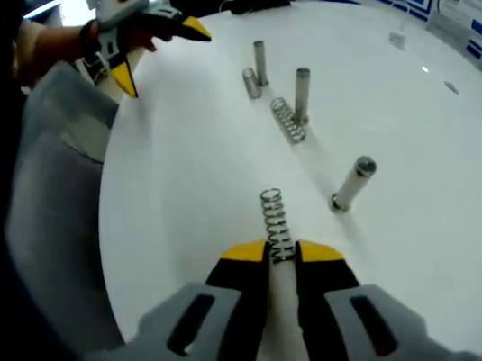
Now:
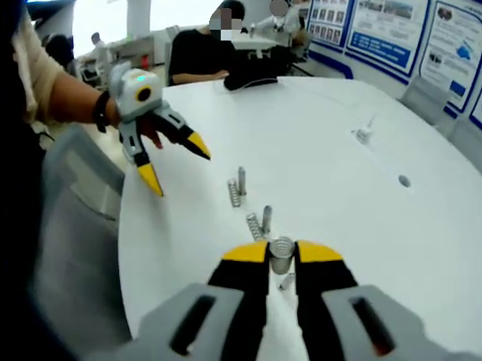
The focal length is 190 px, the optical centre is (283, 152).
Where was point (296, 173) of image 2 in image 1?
[330, 64]
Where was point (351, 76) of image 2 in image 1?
hidden
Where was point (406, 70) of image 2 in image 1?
[424, 7]
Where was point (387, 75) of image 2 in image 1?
[405, 11]
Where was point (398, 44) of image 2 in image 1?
out of view
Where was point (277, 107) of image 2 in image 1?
[295, 19]
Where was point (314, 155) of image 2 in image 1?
[347, 51]
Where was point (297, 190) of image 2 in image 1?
[336, 79]
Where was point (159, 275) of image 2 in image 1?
[142, 211]
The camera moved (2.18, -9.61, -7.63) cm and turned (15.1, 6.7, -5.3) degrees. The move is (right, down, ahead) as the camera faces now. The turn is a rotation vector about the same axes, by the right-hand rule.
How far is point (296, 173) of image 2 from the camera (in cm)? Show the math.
Match in image 1: (330, 64)
Lens distortion: too large to triangulate
Estimated depth: about 37.0 cm
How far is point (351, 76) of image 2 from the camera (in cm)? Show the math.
Match in image 1: hidden, so can't triangulate
Estimated depth: about 256.8 cm
